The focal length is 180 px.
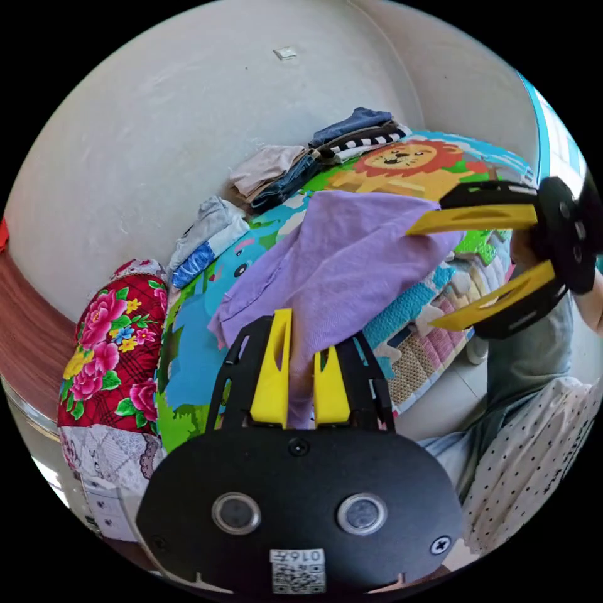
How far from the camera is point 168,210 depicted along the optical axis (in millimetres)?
823

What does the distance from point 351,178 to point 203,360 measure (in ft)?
2.599

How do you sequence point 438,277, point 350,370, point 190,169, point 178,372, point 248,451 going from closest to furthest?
point 248,451 < point 350,370 < point 438,277 < point 178,372 < point 190,169

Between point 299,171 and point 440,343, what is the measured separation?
0.869 m

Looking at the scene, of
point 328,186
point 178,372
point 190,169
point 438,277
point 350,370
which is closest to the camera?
point 350,370

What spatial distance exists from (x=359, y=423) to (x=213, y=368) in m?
0.425

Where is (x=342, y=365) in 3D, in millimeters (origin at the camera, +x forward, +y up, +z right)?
(81, -28, 19)

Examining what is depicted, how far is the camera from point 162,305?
72.7 cm

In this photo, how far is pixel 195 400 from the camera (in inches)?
14.31

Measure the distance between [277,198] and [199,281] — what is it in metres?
0.511

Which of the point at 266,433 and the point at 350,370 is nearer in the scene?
the point at 266,433

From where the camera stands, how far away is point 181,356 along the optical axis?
47.9 centimetres

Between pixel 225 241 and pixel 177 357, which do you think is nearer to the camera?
pixel 177 357

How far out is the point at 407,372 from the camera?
0.255 metres

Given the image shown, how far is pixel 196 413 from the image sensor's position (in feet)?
1.122

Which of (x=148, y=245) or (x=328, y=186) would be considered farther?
(x=148, y=245)

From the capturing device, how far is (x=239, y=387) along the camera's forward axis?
0.069m

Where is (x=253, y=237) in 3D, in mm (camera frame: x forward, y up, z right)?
(662, 284, -199)

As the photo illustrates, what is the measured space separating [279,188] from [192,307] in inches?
24.28

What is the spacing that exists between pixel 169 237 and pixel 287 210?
0.871 metres

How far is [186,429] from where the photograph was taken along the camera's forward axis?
0.328 m

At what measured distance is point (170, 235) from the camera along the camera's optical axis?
921 millimetres

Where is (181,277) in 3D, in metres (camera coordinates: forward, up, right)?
(0.725, 0.147, -0.580)
